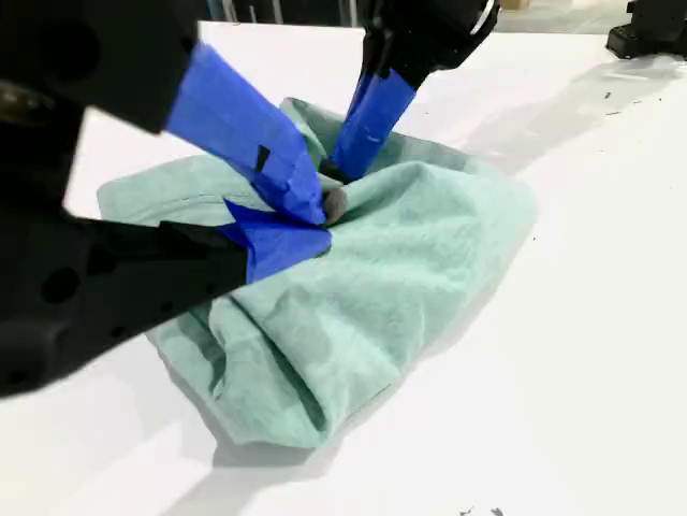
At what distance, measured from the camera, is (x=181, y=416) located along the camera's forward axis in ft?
0.31

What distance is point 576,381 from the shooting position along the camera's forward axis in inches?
3.45

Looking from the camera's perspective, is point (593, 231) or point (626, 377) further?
point (593, 231)

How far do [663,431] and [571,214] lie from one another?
0.07 m

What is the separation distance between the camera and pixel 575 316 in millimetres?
100

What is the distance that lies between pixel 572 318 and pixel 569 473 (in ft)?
0.12

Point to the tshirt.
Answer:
[408,280]

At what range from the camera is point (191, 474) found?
8.5 cm

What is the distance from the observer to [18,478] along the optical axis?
8.9 centimetres

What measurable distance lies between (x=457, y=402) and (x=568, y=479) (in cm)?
2.3

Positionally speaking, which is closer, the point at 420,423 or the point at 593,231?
the point at 420,423

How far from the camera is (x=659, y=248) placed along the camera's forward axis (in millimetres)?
112

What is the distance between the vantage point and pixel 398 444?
0.08 metres

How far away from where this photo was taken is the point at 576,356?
0.302ft

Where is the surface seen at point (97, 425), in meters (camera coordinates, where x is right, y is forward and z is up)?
(-0.057, 0.096, -0.037)

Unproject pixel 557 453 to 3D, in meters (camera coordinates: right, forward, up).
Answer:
(0.039, 0.078, -0.035)
